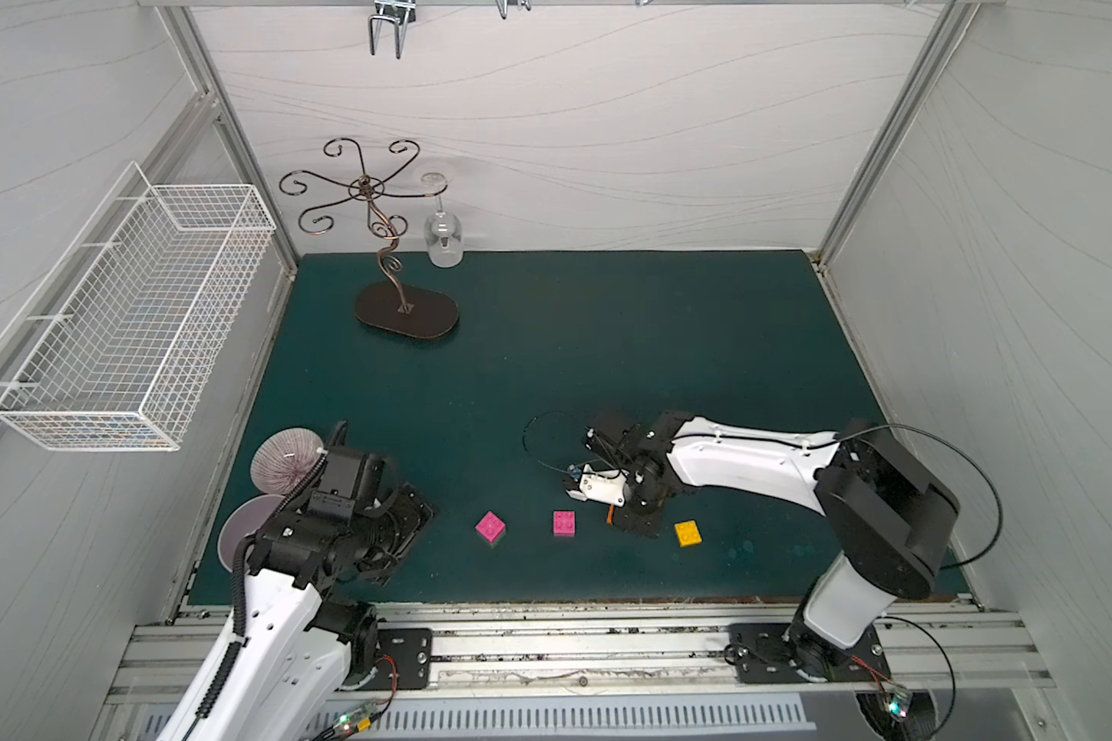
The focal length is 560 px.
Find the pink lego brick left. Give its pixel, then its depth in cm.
(491, 528), 82.5 cm
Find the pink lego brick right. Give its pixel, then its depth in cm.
(563, 522), 85.3 cm
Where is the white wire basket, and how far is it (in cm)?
(117, 348), 69.2 cm
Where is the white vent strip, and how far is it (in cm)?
(387, 717), 71.2 cm
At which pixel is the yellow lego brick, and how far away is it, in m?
(687, 531), 0.856 m
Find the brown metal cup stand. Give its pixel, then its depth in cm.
(394, 307), 111.6 cm
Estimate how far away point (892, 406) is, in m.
1.068
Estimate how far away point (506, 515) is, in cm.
87.2
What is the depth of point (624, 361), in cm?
106.9
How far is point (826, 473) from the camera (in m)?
0.481
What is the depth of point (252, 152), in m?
1.056
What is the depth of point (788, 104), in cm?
98.0
